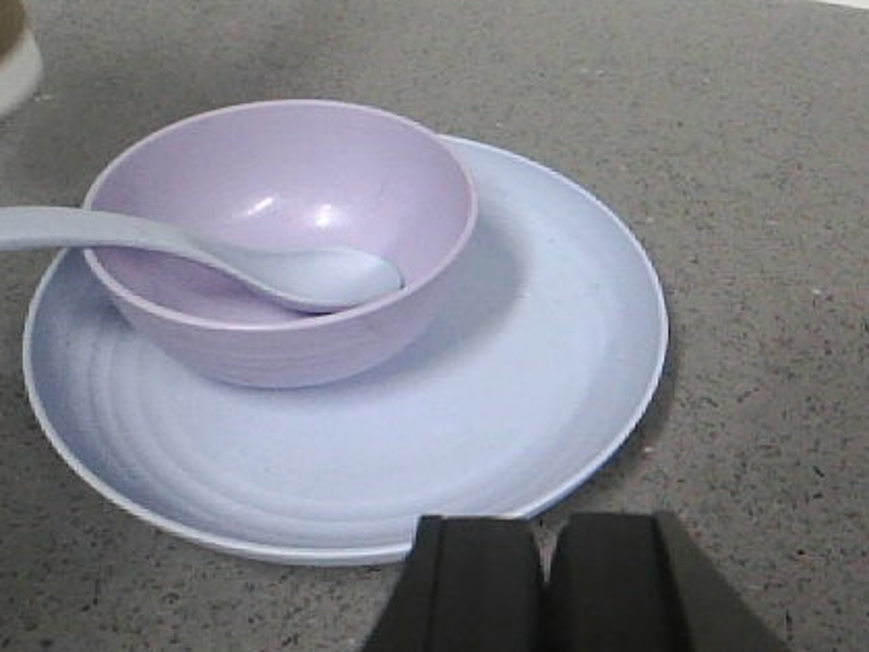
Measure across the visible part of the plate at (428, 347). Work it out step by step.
Real size ≈ 20.5 cm
Edge pixels: (61, 454), (657, 281)
Apparent size = sqrt((657 - 61)^2 + (454 - 281)^2) = 621 px
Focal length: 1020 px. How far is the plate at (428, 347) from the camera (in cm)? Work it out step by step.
Depth = focal length * real size / apparent size = 1020 * 20.5 / 621 = 33.7 cm
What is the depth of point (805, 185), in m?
0.487
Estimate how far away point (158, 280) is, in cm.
36.2
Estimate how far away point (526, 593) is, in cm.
9.1
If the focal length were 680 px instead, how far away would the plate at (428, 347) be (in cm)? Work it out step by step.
Depth = focal length * real size / apparent size = 680 * 20.5 / 621 = 22.4 cm
